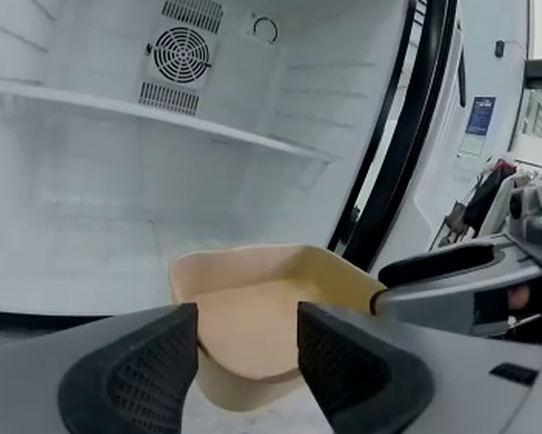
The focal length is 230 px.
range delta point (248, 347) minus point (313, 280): -6 cm
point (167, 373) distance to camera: 7 cm
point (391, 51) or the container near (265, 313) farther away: point (391, 51)
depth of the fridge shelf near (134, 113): 15 cm
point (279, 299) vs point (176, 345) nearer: point (176, 345)
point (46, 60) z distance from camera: 17 cm
